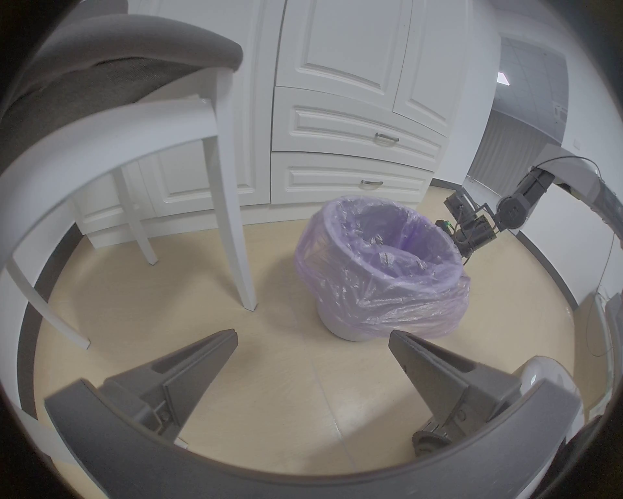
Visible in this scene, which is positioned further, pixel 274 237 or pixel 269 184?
pixel 274 237

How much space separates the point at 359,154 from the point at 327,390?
26.45 inches

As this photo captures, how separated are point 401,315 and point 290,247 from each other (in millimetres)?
410

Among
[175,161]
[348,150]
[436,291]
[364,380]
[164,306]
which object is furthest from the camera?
[348,150]

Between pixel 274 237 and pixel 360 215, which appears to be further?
pixel 274 237

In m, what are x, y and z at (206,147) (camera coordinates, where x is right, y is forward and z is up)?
(-0.111, 0.144, 0.109)

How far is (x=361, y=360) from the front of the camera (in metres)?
0.308

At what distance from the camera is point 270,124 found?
0.392 meters

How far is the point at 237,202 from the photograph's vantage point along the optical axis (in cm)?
20.7

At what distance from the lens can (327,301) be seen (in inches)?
8.46

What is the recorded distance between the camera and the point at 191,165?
0.391 metres

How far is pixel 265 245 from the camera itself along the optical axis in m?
0.536

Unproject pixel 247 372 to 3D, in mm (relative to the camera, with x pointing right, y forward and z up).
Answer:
(-121, 266, -232)

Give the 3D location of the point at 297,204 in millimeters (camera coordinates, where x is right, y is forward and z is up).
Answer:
(-51, 612, 169)

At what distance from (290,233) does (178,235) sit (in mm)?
416

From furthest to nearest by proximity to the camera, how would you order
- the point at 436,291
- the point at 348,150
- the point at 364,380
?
the point at 348,150
the point at 364,380
the point at 436,291

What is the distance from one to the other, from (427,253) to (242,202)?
1.773 ft

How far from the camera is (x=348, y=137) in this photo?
0.480 m

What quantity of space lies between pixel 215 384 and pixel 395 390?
0.353 meters

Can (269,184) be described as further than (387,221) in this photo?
Yes

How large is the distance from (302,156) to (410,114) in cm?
44.8

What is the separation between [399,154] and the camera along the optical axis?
56.8cm

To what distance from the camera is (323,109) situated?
0.399 meters
